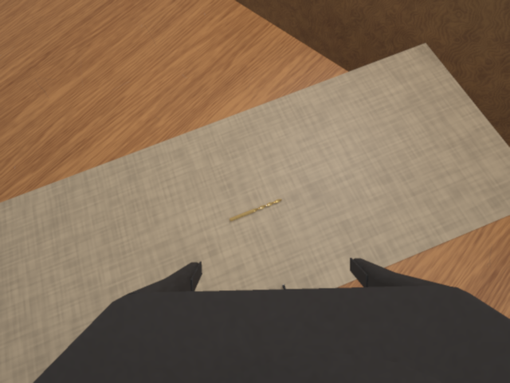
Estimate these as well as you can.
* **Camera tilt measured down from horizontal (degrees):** 69 degrees
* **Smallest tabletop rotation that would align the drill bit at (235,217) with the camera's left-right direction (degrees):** 21 degrees
